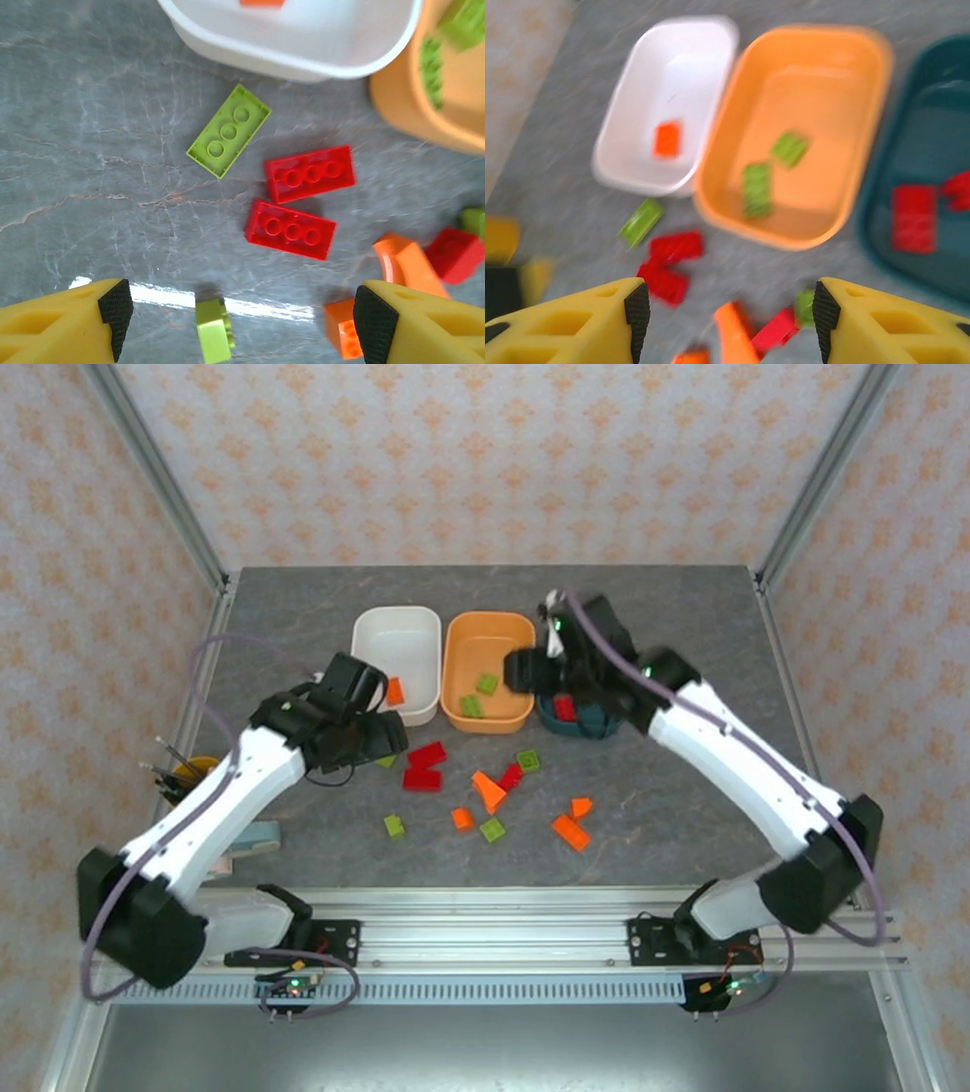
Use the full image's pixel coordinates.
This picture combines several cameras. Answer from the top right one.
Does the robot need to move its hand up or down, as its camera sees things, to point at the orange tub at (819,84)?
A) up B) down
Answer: A
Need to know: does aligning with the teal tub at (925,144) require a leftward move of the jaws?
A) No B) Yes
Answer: A
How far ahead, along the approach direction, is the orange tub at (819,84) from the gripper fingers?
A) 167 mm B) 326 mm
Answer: B
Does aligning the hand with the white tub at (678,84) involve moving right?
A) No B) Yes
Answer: A
